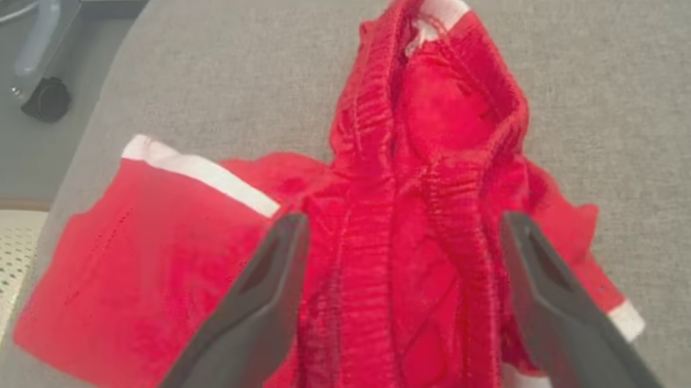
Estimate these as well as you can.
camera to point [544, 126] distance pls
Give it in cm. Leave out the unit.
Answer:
18
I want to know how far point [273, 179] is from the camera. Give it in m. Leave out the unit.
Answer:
0.16
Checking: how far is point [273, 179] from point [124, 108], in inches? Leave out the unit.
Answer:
5
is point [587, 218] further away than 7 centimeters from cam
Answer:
yes
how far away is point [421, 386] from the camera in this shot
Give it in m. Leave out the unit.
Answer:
0.13
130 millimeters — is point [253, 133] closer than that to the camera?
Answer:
no
